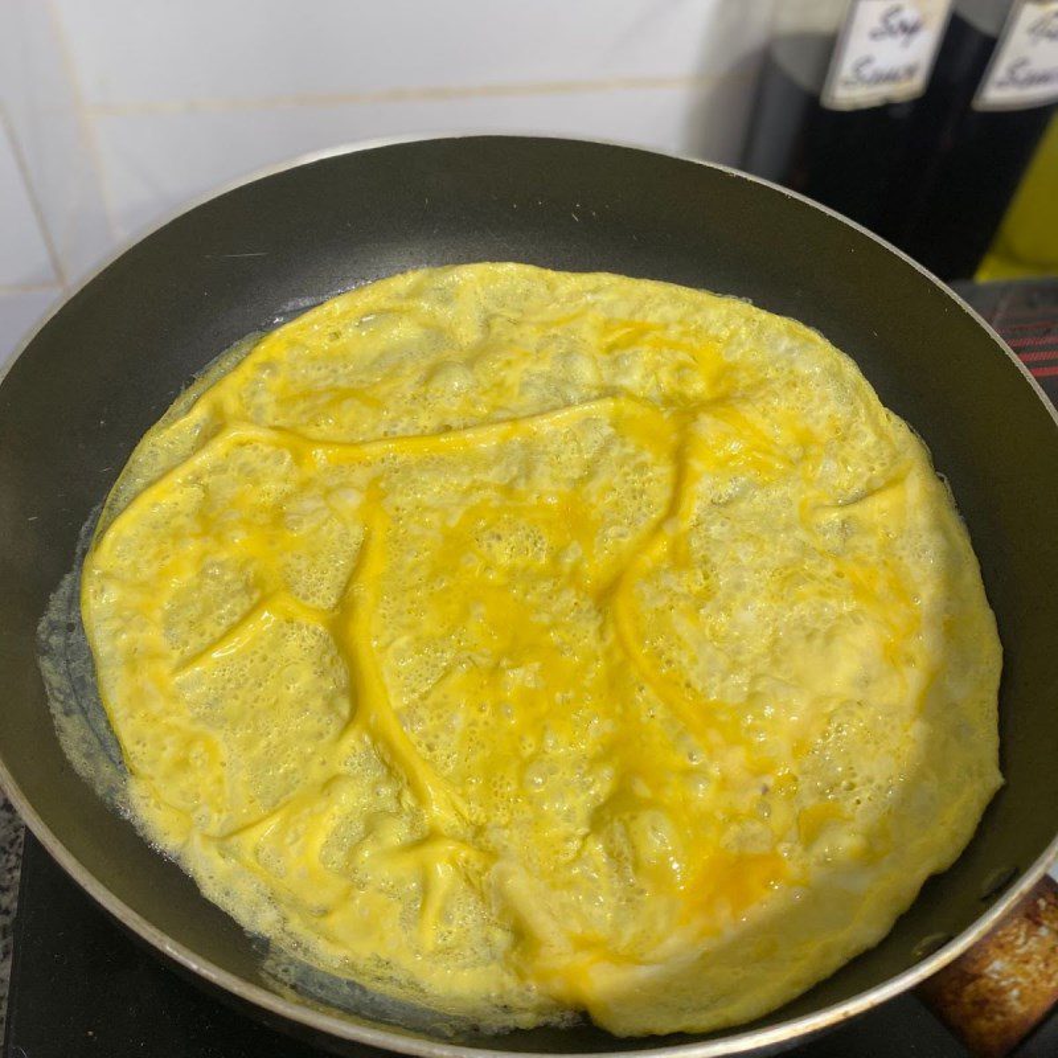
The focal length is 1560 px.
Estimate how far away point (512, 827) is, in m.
0.342
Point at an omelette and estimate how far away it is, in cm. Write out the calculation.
Pixel: (544, 647)
Endpoints: (87, 561), (993, 733)
Apparent size = √((993 − 87)² + (733 − 561)²) = 922 px
Real size ≈ 21.5 cm
Depth = focal length × real size ÷ apparent size = 1560 × 21.5 ÷ 922 = 36.4 cm
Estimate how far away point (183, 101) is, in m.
0.425
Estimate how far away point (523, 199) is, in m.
0.428
